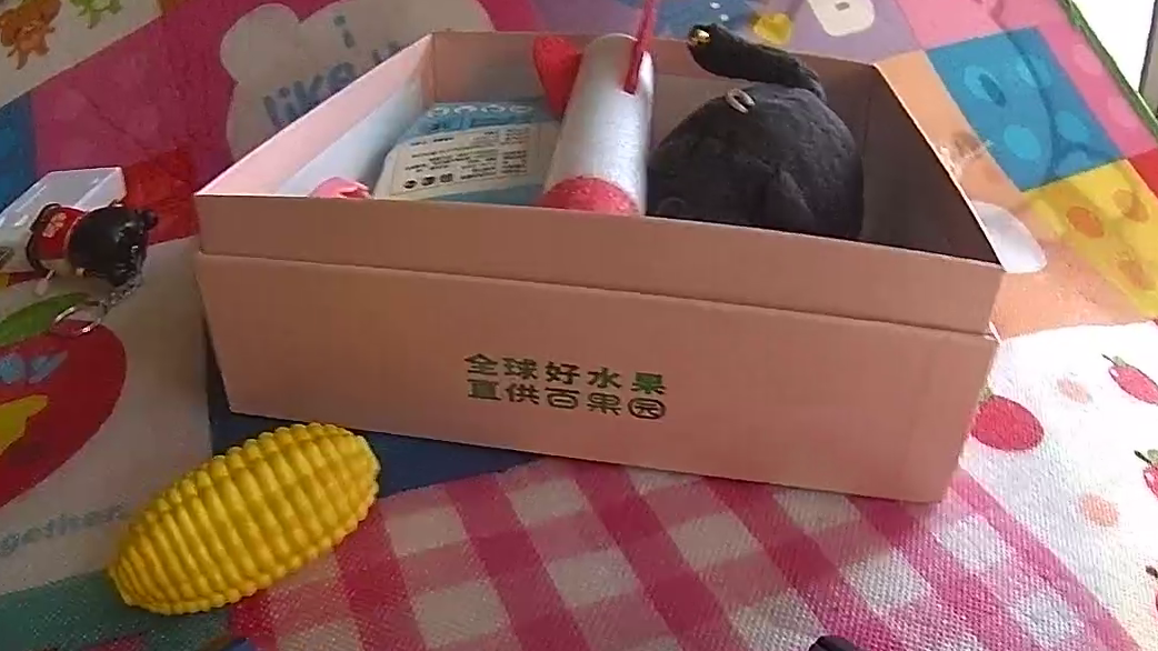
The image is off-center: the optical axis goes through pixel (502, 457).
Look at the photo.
Give me the signed offset of the black plush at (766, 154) from the camera along each of the axes x right, y forward, z up, in meters.

(0.068, 0.222, 0.083)

What would the coordinates of the yellow corn toy be in the camera's reference frame (x right, y forward, z up), in meters?

(-0.052, 0.167, -0.012)

